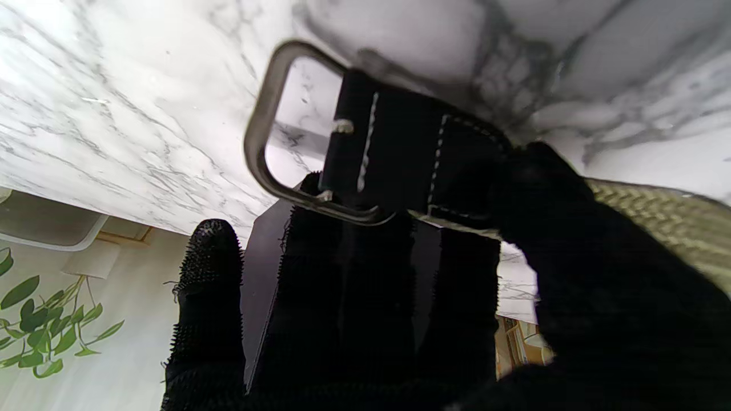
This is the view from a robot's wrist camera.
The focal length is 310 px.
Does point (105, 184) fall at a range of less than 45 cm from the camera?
yes

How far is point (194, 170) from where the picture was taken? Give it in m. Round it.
0.20 m.

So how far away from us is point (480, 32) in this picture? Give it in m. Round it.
I'd say 0.07 m.

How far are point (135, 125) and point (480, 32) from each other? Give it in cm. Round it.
About 16 cm.

